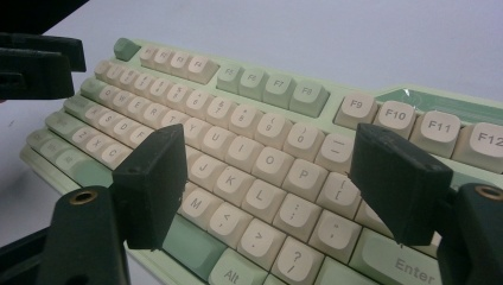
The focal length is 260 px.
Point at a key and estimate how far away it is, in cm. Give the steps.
Location: (267, 160)
Edge pixels: (265, 179), (280, 150)
Size in the image = sqrt((280 - 265)^2 + (179 - 150)^2) = 33 px
True size ≈ 1.7 cm
Depth = focal length * true size / size in the image = 260 * 1.7 / 33 = 13.4 cm
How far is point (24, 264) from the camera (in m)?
0.061
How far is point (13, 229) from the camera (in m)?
0.189
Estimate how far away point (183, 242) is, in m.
0.127
